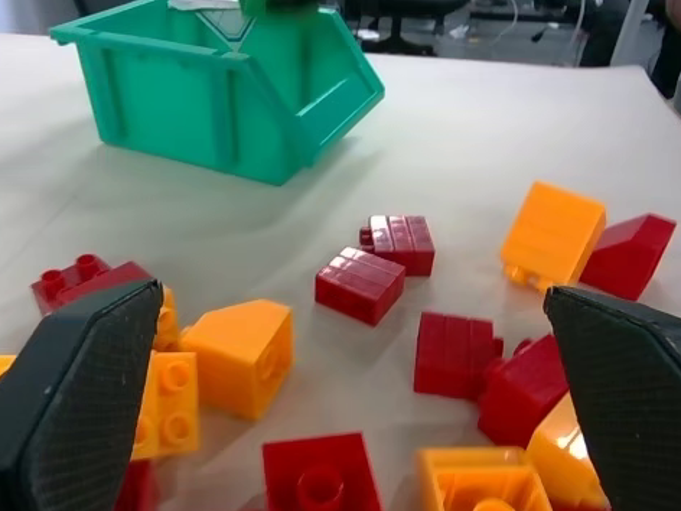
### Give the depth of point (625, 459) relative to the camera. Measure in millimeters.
79

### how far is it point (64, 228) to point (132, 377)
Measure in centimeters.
27.8

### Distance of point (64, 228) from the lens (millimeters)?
326

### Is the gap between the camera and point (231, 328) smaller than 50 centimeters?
Yes

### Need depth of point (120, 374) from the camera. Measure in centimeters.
7.8

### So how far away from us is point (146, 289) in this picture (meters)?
0.096

